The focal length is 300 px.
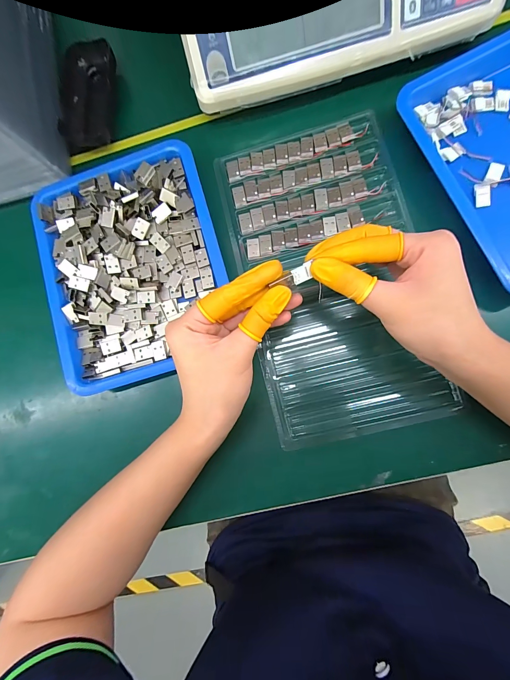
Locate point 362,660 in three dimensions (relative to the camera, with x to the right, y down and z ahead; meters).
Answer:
(0.072, 0.216, 0.202)

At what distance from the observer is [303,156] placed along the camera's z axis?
0.29 meters

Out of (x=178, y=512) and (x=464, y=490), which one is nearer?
(x=178, y=512)

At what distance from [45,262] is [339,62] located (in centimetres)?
33.1

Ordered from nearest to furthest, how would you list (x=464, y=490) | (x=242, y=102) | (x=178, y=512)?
1. (x=178, y=512)
2. (x=242, y=102)
3. (x=464, y=490)

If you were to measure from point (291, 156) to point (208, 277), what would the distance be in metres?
0.14

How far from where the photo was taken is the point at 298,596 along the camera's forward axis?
27.9cm

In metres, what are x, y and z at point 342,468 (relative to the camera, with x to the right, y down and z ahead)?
(0.079, 0.116, 0.271)

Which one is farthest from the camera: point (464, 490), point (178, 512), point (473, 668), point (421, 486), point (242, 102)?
point (464, 490)

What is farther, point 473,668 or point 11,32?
point 11,32

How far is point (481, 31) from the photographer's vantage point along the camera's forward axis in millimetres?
267

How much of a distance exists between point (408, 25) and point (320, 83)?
0.08 meters

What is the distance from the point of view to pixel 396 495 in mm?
403

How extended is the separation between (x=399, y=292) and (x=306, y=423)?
14.4 cm

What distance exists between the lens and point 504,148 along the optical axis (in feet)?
0.88

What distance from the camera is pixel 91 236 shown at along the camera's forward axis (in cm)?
29.1

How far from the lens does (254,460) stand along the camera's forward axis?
0.27m

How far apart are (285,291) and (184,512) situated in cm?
20.8

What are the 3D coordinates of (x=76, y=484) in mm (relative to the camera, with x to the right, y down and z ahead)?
(-176, 143, 296)

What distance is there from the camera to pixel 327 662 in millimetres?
207

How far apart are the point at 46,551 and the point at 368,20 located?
518mm

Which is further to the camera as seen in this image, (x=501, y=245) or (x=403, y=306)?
(x=501, y=245)

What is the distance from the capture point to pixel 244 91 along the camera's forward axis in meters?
0.28
